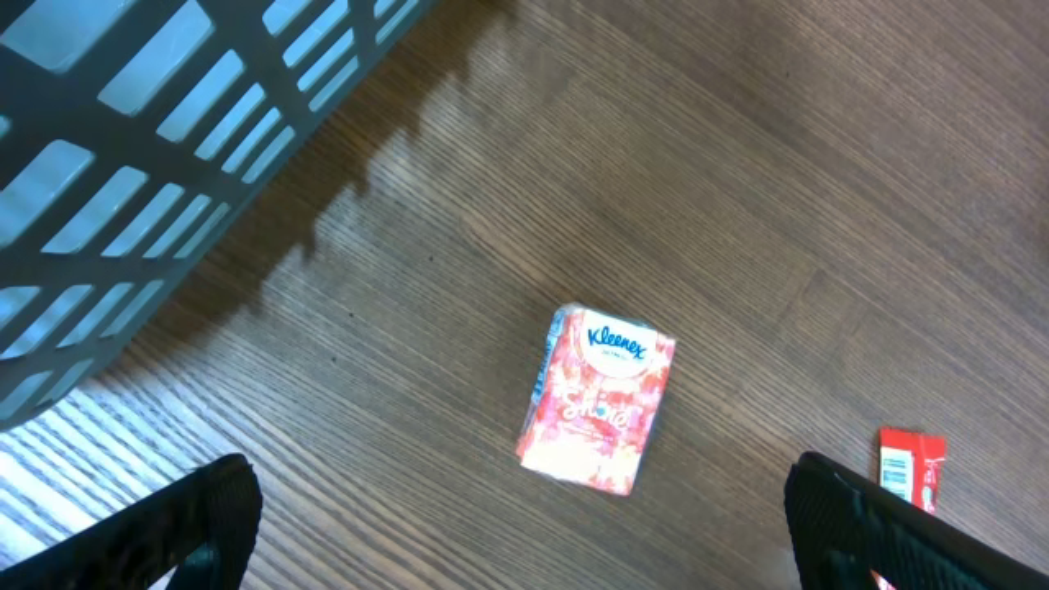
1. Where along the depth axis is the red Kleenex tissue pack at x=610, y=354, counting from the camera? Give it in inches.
9.3 inches
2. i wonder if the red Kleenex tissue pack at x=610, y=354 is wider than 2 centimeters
yep
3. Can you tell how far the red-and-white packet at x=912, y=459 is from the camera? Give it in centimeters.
28.6 centimeters
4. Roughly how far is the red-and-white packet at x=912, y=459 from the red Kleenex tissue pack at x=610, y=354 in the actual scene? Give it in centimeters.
19.0 centimeters
